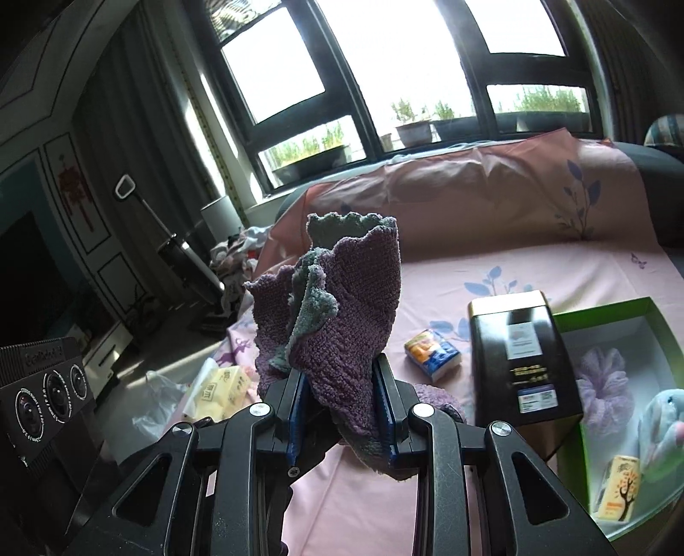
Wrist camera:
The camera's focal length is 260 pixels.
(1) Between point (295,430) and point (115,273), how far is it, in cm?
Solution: Roughly 251.7 cm in a straight line.
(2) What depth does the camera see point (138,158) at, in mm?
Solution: Roughly 1212 mm from the viewpoint.
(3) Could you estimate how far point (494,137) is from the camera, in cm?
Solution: About 88.8 cm from the camera.
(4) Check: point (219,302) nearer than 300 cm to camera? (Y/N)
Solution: Y
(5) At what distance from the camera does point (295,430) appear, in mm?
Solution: I'd estimate 73 mm.
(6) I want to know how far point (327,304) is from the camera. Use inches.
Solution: 3.6 in.
